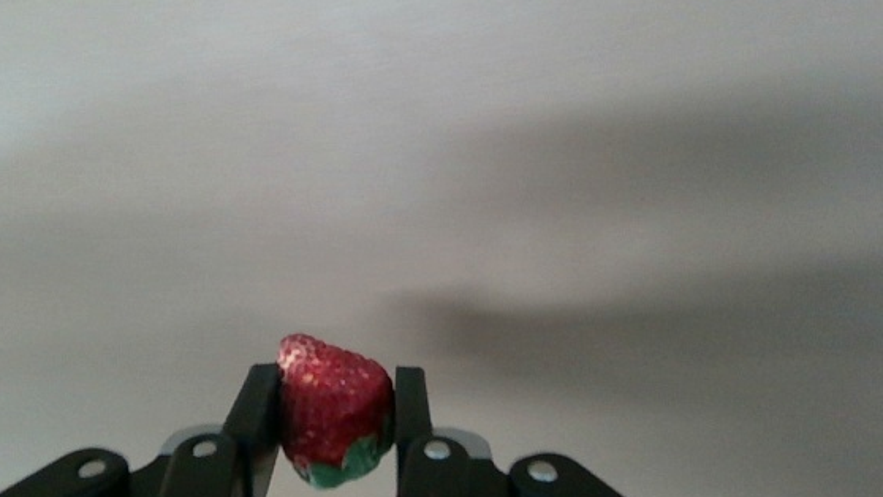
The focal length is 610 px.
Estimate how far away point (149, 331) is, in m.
0.254
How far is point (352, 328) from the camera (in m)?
0.229
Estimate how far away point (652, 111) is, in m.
0.189
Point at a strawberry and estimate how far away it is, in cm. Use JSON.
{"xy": [336, 391], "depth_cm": 14.6}
